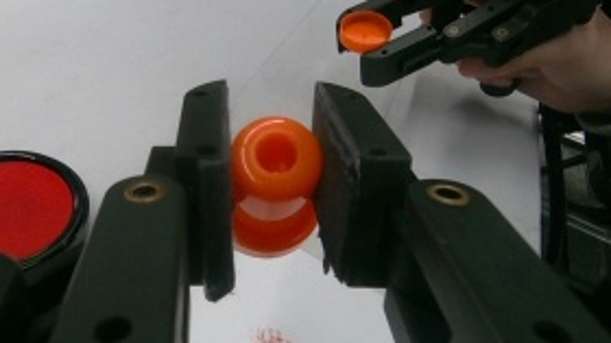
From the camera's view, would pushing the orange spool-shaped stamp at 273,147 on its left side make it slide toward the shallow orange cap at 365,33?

yes

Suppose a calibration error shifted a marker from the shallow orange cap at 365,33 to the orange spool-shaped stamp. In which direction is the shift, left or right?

left

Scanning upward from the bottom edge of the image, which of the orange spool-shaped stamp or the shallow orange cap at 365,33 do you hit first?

the orange spool-shaped stamp

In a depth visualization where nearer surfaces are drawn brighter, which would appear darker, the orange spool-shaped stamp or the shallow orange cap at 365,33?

the shallow orange cap

